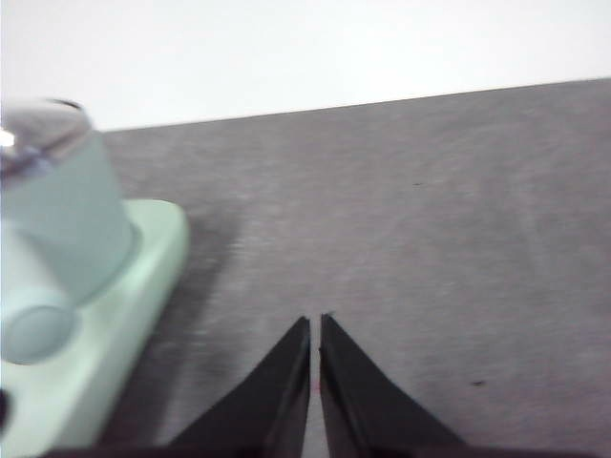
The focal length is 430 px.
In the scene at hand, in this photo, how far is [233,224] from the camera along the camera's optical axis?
0.423 m

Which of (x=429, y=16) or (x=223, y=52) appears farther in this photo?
(x=223, y=52)

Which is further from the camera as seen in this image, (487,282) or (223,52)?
(223,52)

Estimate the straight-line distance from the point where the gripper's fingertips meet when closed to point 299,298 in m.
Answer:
0.199

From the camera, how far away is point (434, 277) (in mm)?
321

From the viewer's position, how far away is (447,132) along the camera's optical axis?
0.551 m

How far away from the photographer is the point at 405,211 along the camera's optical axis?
0.404 meters

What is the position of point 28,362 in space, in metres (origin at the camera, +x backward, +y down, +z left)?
(-0.162, 0.051, 0.107)

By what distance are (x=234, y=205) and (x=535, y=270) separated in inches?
11.33

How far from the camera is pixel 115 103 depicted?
28.30 inches

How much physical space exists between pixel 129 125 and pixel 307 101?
0.310 meters

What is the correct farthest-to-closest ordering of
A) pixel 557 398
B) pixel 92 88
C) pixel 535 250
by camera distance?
1. pixel 92 88
2. pixel 535 250
3. pixel 557 398

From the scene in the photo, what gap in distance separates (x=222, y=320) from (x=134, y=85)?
0.540m

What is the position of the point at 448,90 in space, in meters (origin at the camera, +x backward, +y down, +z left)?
(-0.667, -0.213, -0.208)

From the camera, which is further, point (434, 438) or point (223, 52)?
point (223, 52)

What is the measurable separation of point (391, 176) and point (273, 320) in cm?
23.4

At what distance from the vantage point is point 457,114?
1.972 feet

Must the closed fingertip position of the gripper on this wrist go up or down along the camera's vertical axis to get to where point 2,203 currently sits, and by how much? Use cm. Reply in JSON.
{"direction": "up", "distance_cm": 4.1}

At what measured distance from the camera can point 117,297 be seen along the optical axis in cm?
25.8

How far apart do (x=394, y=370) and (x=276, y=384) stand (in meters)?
0.189

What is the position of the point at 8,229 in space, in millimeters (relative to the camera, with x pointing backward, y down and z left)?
(-213, 1, 151)

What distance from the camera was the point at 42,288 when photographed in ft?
0.542

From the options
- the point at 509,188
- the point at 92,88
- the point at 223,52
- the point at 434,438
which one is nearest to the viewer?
the point at 434,438

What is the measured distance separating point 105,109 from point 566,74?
73.1cm

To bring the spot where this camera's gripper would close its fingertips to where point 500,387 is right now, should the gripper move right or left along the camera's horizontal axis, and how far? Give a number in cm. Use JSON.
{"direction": "right", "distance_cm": 10.2}

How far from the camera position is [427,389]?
0.243m

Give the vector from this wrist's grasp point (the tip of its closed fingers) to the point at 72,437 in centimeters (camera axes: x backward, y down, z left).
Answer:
(-7.4, 6.6, 11.1)
